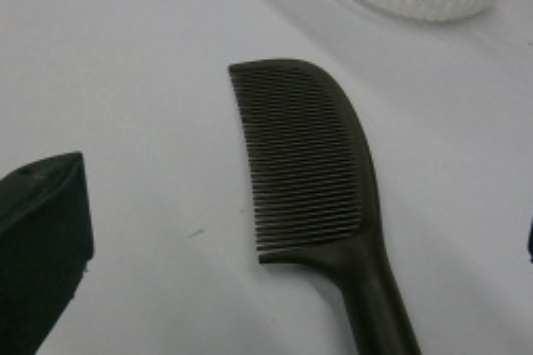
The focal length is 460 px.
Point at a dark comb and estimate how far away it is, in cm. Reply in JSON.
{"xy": [311, 166], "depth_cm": 18.5}
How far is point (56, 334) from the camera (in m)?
0.14
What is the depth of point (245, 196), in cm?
18.4
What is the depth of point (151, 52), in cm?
23.1
